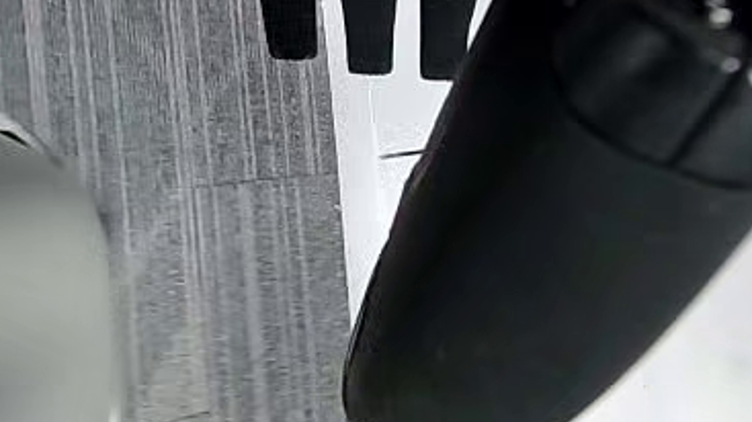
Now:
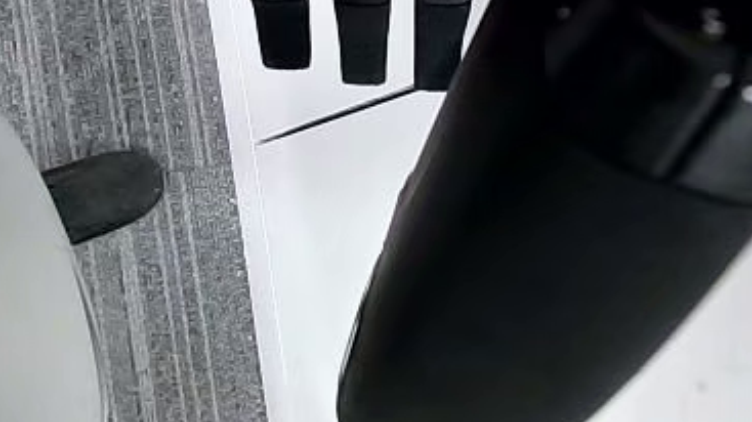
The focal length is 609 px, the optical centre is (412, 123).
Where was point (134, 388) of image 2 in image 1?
[247, 375]
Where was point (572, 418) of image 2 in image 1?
on the gripper
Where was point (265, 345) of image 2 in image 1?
hidden
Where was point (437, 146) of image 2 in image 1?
on the gripper
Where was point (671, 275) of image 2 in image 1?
on the gripper
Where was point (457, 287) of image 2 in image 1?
on the gripper
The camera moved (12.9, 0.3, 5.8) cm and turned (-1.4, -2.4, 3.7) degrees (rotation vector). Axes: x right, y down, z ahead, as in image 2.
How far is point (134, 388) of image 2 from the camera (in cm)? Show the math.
In image 1: (247, 375)
Lens distortion: small
Corrected for the turn = (247, 375) rotated by (1.4, 2.4, -3.7) degrees = (291, 364)
Parallax in x = 291 - 134 = 157 px
Pixels from centre = 291 - 412 = -121 px
Depth = (focal length * move right - pixels from centre * move ahead) / parallax = (609 * 12.9 - (-121) * 5.8) / 157 = (7856.1 - (-701.8)) / 157 = 8557.9 / 157 = 54.5 cm
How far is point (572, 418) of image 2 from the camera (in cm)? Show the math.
In image 1: it moves with the camera, so can't triangulate
Depth: about 6.7 cm
